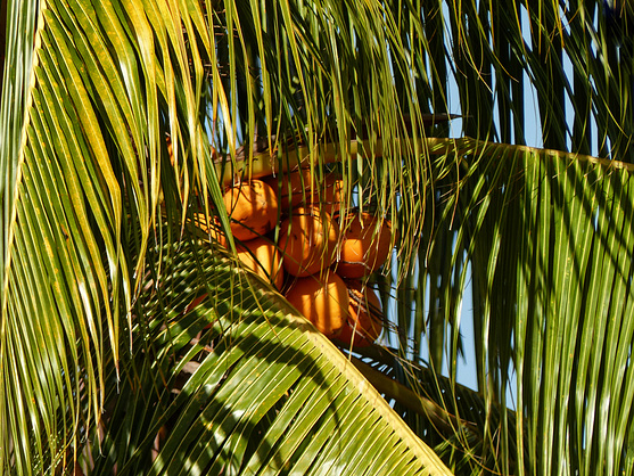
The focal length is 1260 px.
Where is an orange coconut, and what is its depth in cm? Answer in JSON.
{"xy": [307, 241], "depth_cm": 354.7}
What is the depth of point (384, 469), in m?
3.11
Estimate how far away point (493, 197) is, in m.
3.74
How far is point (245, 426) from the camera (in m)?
3.18
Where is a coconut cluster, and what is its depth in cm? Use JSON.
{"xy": [310, 249], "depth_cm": 353.9}
